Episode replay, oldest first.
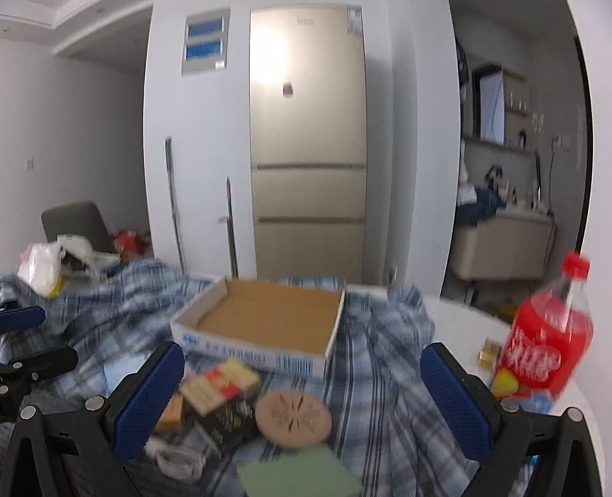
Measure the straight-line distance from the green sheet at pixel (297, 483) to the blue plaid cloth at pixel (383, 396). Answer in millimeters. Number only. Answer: 161
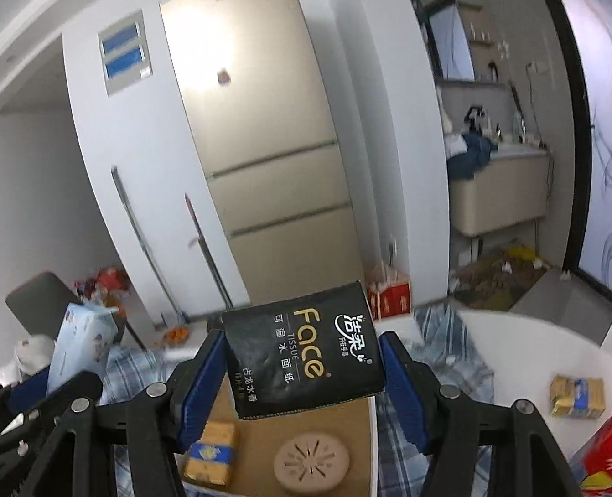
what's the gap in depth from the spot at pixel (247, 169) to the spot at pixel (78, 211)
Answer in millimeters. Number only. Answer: 1409
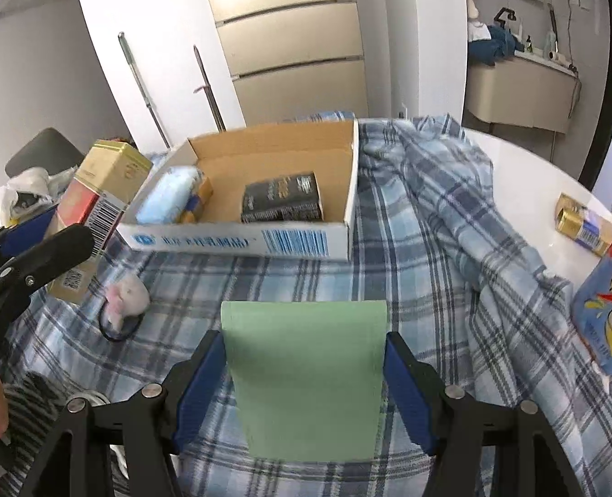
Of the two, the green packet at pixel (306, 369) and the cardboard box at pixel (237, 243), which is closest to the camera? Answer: green packet
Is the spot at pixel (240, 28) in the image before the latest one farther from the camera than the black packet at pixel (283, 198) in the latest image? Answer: Yes.
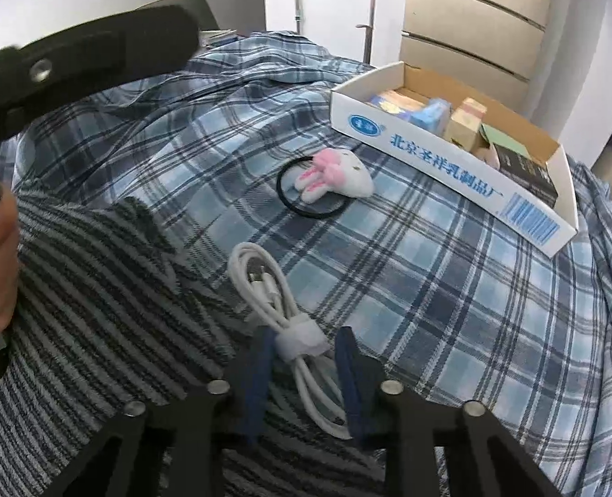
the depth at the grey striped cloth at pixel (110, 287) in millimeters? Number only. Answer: 113
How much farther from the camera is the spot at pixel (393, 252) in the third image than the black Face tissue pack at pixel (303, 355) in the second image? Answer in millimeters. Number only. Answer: 118
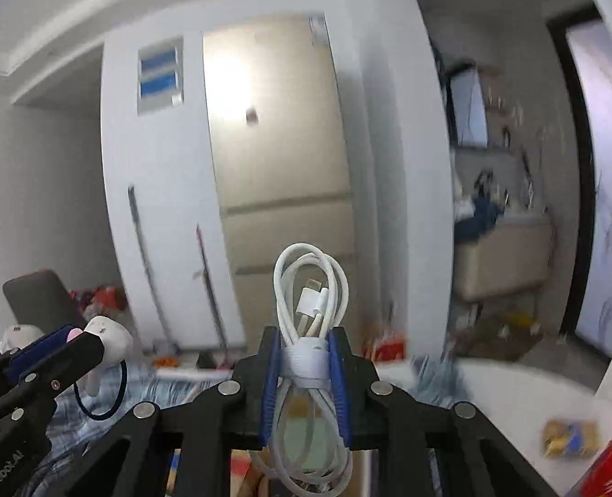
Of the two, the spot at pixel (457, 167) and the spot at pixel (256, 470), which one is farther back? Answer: spot at pixel (457, 167)
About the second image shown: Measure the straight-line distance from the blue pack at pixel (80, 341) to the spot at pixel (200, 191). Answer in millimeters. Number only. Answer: 1514
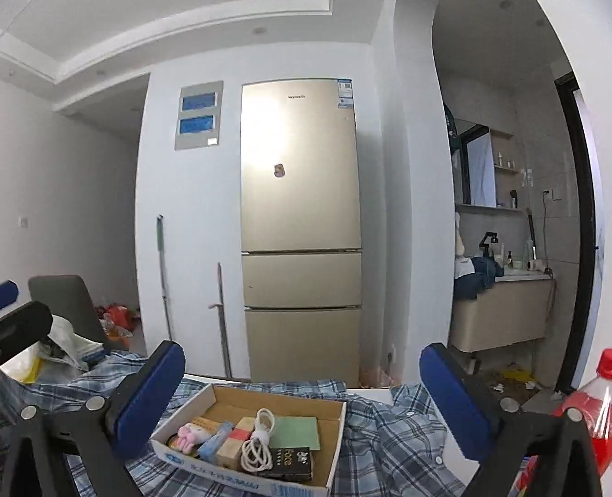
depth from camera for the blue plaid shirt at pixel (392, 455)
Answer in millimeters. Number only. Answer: 265
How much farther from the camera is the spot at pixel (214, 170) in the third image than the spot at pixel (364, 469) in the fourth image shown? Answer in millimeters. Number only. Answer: 277
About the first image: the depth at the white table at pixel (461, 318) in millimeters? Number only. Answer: 471
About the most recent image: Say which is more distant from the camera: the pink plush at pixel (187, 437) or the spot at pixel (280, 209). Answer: spot at pixel (280, 209)
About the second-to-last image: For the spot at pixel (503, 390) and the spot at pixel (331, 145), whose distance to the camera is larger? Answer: spot at pixel (331, 145)
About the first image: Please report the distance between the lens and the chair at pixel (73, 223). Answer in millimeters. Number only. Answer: 929
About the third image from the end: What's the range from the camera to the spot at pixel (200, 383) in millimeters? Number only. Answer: 100
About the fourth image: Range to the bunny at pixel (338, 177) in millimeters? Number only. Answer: 177
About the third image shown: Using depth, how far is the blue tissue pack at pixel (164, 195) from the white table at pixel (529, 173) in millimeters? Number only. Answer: 444
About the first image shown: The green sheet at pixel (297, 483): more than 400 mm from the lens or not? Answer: No.
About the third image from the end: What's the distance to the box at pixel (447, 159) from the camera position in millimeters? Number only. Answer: 193
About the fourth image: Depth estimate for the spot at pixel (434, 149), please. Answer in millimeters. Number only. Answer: 195
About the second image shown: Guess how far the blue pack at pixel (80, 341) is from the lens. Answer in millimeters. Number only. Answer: 121
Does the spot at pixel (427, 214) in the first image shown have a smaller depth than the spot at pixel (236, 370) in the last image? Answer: Yes.
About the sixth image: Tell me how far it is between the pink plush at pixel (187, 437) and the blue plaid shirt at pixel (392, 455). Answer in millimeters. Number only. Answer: 267
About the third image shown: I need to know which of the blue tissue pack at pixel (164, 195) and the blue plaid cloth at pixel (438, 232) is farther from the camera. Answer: blue tissue pack
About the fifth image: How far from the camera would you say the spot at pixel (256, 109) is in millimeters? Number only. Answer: 979
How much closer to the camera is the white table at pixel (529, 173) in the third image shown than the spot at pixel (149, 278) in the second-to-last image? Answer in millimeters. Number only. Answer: 1345
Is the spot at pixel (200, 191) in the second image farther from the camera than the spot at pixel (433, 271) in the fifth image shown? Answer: Yes.
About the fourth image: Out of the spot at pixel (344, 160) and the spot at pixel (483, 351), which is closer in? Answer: spot at pixel (483, 351)
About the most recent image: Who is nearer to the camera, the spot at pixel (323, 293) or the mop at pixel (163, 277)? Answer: spot at pixel (323, 293)
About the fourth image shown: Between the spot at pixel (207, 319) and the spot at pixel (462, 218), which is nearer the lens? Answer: spot at pixel (207, 319)
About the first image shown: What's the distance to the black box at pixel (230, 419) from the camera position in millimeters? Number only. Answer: 248
